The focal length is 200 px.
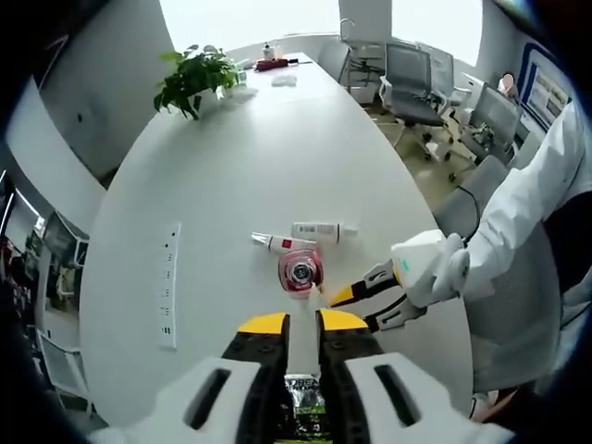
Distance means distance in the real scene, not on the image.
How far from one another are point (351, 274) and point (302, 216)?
147 mm

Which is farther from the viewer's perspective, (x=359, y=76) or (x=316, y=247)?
(x=359, y=76)

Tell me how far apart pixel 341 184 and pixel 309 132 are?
21.6 cm

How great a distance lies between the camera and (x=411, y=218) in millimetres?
355

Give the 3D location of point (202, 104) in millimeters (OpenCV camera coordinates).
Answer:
(-408, -489, 635)

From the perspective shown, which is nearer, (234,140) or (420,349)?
(420,349)

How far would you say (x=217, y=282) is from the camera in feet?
1.099

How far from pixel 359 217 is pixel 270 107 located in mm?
549

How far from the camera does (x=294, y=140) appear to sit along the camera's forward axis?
1.681 ft

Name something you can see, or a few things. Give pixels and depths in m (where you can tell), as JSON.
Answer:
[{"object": "green packet", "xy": [304, 408]}, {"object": "white table", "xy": [230, 176], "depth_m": 0.470}]

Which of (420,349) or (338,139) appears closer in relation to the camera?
(420,349)

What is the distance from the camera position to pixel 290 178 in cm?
44.0

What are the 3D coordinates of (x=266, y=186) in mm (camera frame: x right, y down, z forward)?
(-75, -81, 436)

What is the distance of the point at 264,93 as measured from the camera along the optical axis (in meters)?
0.728

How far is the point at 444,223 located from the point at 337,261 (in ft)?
0.819

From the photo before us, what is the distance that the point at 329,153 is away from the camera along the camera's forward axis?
0.470 meters

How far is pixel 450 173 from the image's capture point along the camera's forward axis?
52.63 inches

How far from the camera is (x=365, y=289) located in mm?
244
